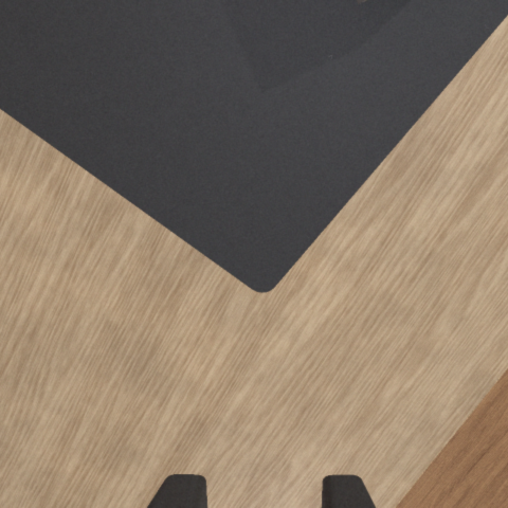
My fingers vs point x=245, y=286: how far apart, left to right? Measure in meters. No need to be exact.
0.03 m left
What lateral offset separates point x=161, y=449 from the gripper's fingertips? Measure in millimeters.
92 mm left
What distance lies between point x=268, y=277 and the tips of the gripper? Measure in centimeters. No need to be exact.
26 cm
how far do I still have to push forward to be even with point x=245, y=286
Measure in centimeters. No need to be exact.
25 cm
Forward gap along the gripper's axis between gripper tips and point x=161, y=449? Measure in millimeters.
256 mm
